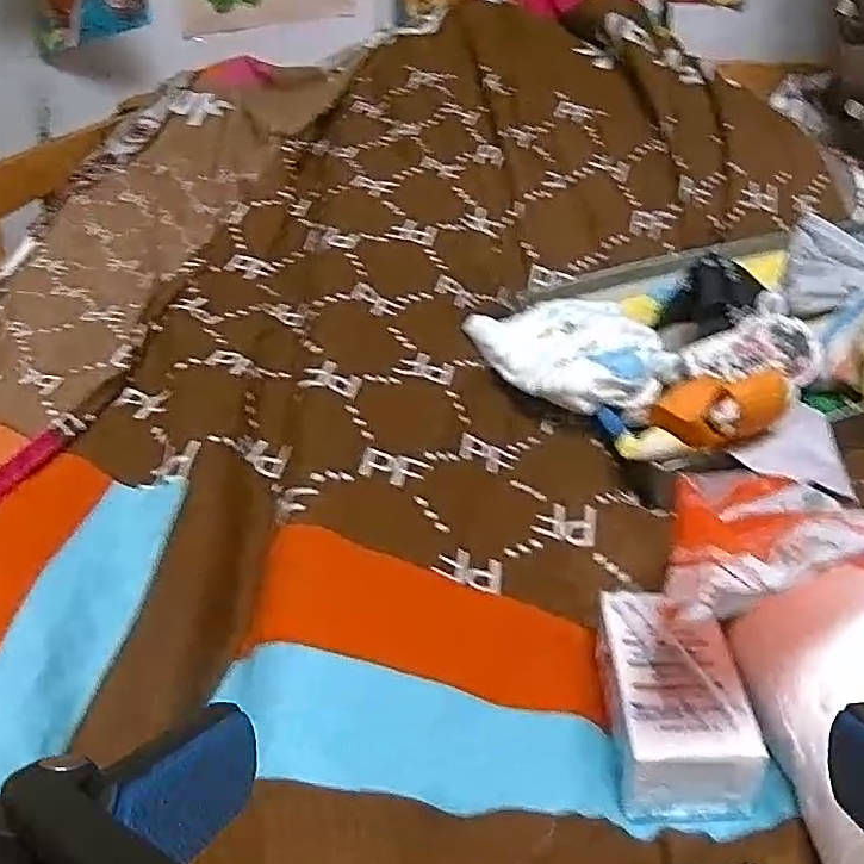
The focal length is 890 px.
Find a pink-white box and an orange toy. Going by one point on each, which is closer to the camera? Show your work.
Pink-white box: pixel (682, 688), depth: about 35.1 cm
Orange toy: pixel (723, 408), depth: about 51.6 cm
Compare the depths: 35.1 < 51.6
Closer to the camera: pink-white box
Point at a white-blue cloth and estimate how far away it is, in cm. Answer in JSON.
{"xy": [569, 360], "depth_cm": 57.2}
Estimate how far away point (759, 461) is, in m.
0.513
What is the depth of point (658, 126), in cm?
81.0
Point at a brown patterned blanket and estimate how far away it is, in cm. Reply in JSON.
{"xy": [414, 247], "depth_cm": 66.1}
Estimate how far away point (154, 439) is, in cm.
45.7
